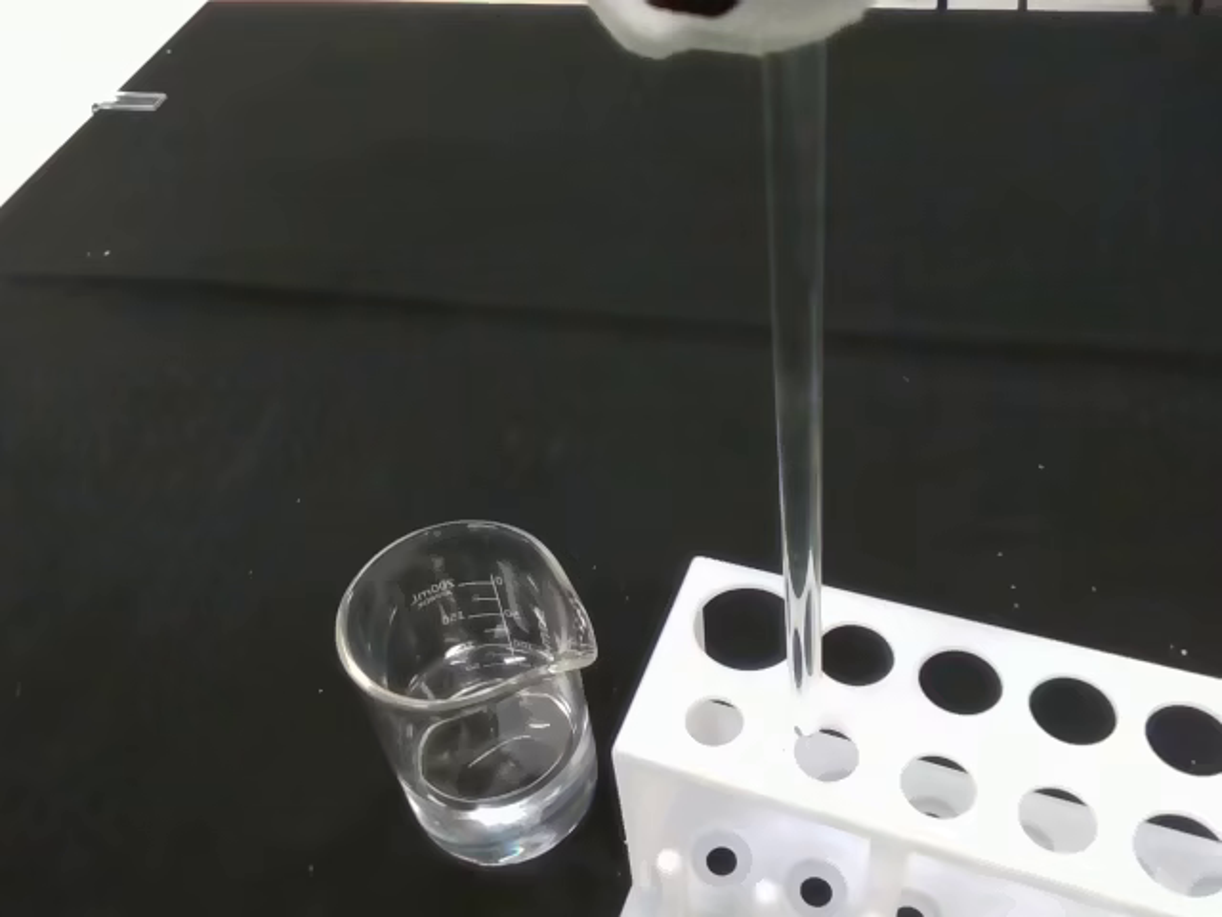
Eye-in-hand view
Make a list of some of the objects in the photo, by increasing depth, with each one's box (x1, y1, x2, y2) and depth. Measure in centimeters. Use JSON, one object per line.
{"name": "white test tube rack", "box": [613, 558, 1222, 917], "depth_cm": 29.0}
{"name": "glass beaker", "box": [336, 522, 598, 865], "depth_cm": 39.5}
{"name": "clear plastic piece", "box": [92, 92, 168, 113], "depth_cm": 77.9}

